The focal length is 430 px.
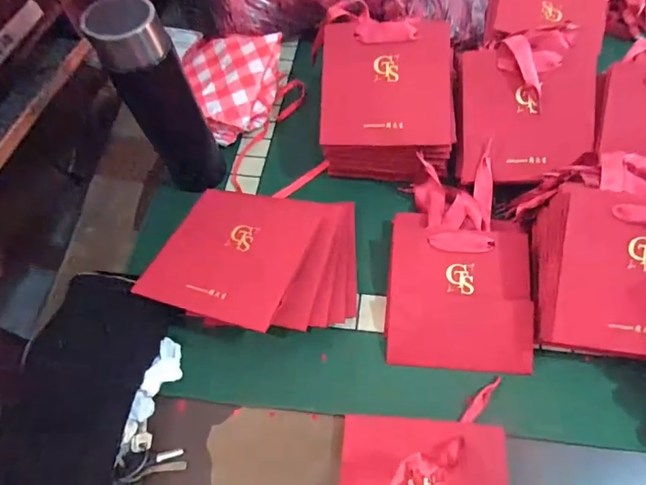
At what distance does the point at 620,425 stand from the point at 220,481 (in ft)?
1.198

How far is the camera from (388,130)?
1.517 ft

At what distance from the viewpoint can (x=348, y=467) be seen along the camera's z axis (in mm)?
365

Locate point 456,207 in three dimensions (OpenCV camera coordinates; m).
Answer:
(0.146, -0.038, 0.458)

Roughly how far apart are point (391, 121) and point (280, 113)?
0.188 metres

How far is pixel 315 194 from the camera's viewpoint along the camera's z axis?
0.523 metres

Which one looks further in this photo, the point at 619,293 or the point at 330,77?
the point at 330,77

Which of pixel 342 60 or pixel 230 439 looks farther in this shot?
pixel 342 60

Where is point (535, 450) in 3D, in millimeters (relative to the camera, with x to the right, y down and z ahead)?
(255, 249, 494)

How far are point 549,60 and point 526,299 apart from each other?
0.844 feet

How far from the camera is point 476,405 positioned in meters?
0.390

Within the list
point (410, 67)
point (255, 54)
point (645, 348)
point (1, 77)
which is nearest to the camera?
point (645, 348)

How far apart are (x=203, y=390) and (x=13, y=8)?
37.2 centimetres

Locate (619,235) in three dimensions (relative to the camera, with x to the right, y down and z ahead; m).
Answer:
(0.266, -0.007, 0.362)

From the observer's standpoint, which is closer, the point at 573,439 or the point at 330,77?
the point at 573,439

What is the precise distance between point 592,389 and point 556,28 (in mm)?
374

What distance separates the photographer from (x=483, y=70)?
0.458 meters

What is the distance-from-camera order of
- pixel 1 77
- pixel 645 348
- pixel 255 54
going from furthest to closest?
1. pixel 255 54
2. pixel 1 77
3. pixel 645 348

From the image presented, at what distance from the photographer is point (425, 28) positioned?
0.473 meters

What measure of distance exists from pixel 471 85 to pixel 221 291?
1.123ft

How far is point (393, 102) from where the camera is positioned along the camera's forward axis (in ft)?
1.526

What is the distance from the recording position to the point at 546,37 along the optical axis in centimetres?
44.8

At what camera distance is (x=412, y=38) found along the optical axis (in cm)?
47.2
